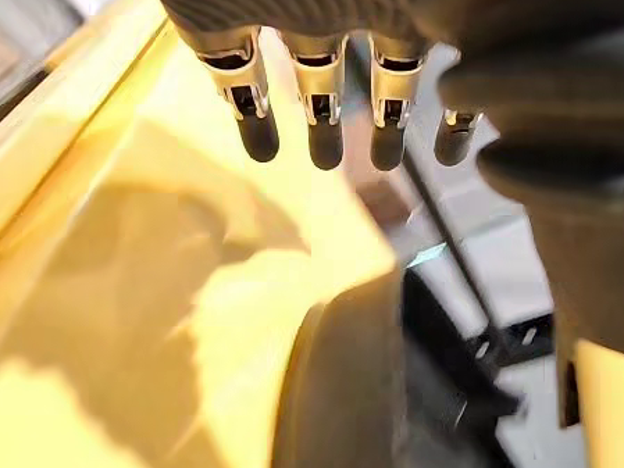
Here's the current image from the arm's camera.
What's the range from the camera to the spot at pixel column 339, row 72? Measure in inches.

5.0in.

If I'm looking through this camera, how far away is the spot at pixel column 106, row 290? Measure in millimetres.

101mm.

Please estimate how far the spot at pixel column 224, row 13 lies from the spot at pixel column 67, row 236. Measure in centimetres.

5.6cm.

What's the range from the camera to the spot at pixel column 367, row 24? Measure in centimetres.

7.8cm.

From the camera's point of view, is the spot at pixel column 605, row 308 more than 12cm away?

No.

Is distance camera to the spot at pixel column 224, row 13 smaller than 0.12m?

Yes.

